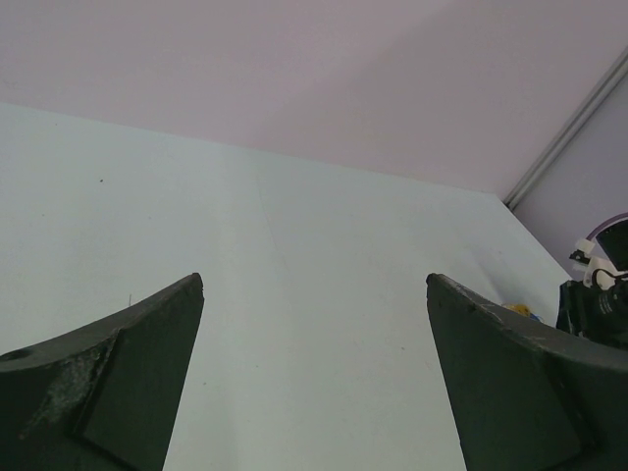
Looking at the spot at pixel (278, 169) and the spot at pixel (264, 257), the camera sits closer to the spot at pixel (264, 257).
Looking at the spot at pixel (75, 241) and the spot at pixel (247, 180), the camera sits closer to the spot at pixel (75, 241).
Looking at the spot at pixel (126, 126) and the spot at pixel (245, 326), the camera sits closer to the spot at pixel (245, 326).
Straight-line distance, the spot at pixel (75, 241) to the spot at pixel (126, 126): 12 inches.
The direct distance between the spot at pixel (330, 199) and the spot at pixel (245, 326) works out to 14 inches.
